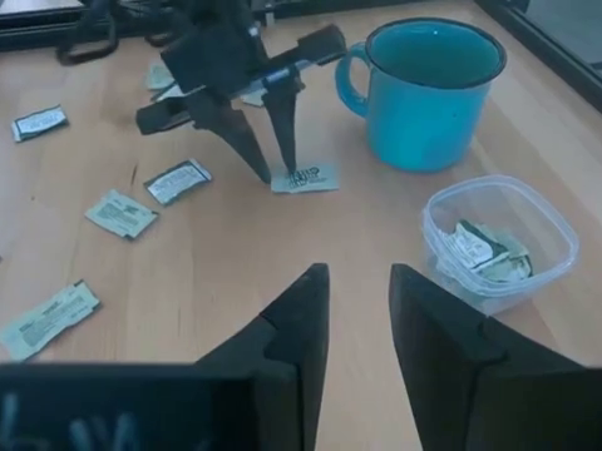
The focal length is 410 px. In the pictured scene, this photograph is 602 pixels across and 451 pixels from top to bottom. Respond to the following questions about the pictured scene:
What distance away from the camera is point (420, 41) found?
36.2cm

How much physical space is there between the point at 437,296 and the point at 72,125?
467 mm

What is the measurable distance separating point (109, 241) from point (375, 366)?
9.07 inches

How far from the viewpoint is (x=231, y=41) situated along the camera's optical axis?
0.939 ft

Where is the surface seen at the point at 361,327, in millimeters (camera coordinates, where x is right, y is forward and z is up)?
(42, 276, -69)

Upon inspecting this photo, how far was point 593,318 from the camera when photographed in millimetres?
269

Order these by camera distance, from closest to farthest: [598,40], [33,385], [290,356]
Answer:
[33,385] < [290,356] < [598,40]

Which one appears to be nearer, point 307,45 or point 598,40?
point 307,45

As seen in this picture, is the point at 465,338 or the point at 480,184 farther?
the point at 480,184

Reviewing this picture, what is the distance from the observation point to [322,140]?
0.408 m

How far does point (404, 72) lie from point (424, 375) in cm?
34.5

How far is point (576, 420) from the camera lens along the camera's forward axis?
40 millimetres

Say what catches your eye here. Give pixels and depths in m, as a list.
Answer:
- teal mug (432, 90): 0.296 m

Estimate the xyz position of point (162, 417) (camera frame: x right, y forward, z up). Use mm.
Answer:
(-12, 35, -16)

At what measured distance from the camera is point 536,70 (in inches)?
18.59

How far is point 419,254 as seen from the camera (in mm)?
312

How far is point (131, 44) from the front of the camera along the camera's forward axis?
559mm

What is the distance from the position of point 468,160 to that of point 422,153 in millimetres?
59
